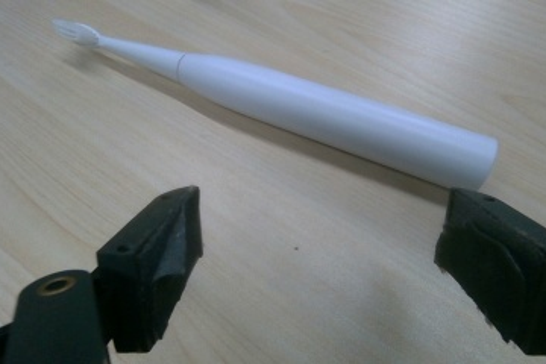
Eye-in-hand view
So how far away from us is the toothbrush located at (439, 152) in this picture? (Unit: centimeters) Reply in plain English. In camera coordinates, the toothbrush located at (439, 152) has a depth of 13.8 centimeters.
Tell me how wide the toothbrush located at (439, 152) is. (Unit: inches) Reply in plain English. A gripper closing on the toothbrush located at (439, 152) needs an opening of about 1.0 inches.
